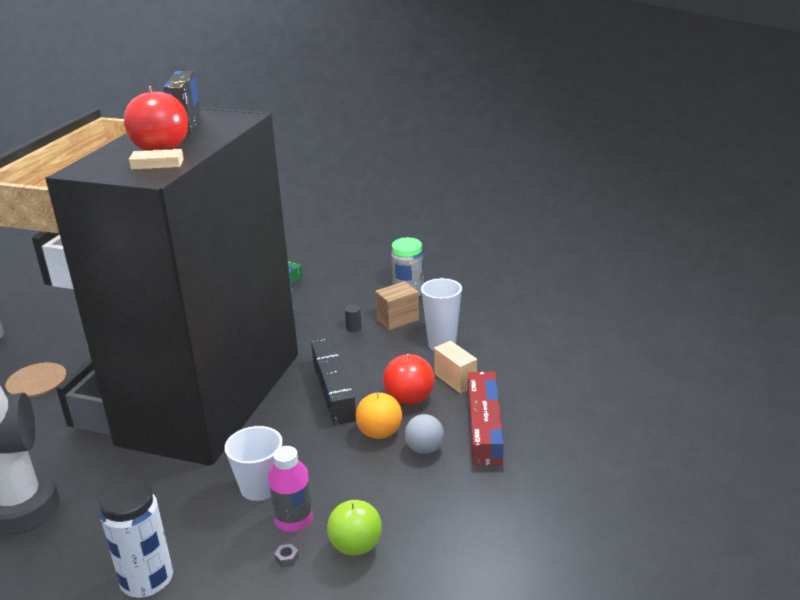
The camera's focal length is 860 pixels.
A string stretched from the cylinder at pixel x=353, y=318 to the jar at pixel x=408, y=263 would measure 0.16 meters.
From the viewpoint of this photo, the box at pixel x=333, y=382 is 1.34 meters away.
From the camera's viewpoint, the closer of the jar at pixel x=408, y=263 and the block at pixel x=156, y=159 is the block.
